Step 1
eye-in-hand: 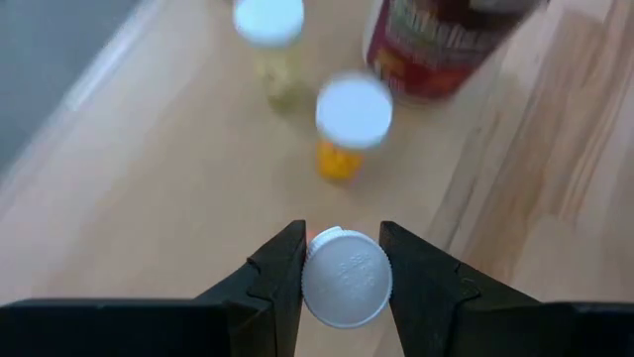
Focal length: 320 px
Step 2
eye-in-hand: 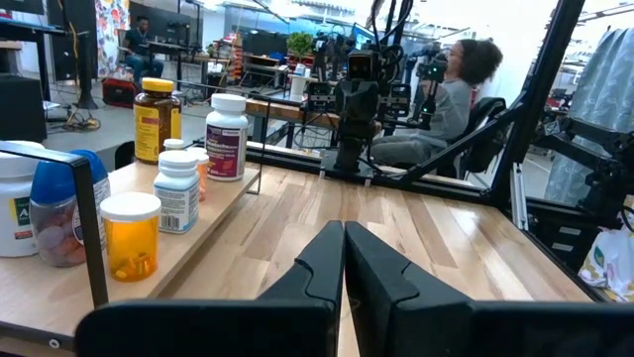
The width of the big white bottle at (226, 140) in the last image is 6 cm.
